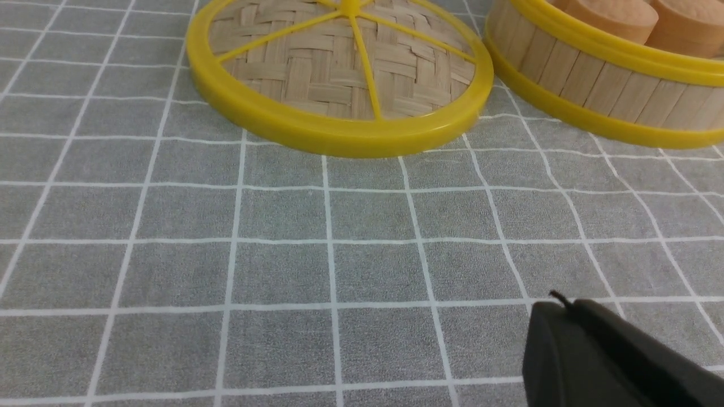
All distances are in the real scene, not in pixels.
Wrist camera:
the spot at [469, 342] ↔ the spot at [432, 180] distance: 10.6 cm
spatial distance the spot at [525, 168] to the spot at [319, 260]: 15.2 cm
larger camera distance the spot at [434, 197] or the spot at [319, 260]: the spot at [434, 197]
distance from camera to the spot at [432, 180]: 30.1 cm
